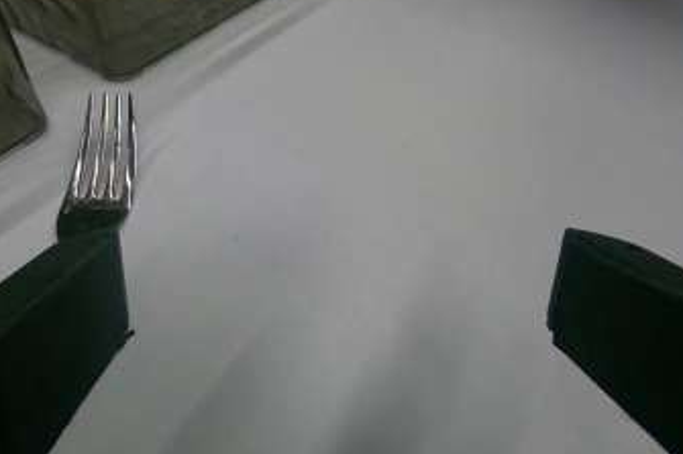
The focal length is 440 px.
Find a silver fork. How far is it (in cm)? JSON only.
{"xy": [98, 198], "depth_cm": 16.1}
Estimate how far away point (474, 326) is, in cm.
13.9
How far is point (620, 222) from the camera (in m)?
0.172
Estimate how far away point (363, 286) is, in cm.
14.6
